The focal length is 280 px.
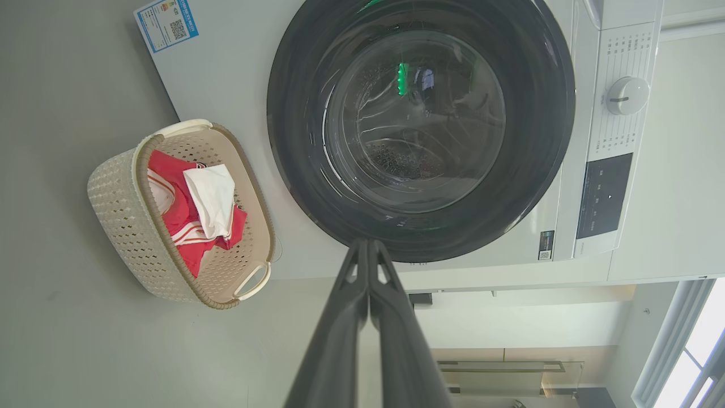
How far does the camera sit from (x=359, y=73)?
47.6cm

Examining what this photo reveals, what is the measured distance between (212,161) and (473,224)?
0.493 meters

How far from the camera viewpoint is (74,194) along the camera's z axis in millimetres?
369

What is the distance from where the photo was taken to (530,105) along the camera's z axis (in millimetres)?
407

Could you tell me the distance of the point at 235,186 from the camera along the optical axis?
541 mm

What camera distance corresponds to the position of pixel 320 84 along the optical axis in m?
0.463

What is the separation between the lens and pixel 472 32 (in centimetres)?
41.4

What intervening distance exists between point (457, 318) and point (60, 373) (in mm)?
3700

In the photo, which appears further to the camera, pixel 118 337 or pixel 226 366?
pixel 226 366

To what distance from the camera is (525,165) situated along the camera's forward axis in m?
0.435

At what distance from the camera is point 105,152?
40.8 centimetres

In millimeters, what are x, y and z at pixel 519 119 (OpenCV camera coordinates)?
(241, -153, 423)

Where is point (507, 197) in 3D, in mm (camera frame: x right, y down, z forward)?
(244, -35, 466)

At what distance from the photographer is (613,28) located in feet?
1.213

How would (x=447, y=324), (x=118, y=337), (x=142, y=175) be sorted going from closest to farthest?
1. (x=142, y=175)
2. (x=118, y=337)
3. (x=447, y=324)

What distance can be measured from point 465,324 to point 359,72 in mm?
3696

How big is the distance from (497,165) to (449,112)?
12.5 cm

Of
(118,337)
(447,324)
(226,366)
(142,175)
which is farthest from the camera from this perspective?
(447,324)

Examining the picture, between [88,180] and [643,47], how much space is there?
821 millimetres

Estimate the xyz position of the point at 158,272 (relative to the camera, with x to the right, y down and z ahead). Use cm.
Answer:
(-30.5, 8.1, 40.1)

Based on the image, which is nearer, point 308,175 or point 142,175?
point 142,175

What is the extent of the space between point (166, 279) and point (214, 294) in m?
0.083
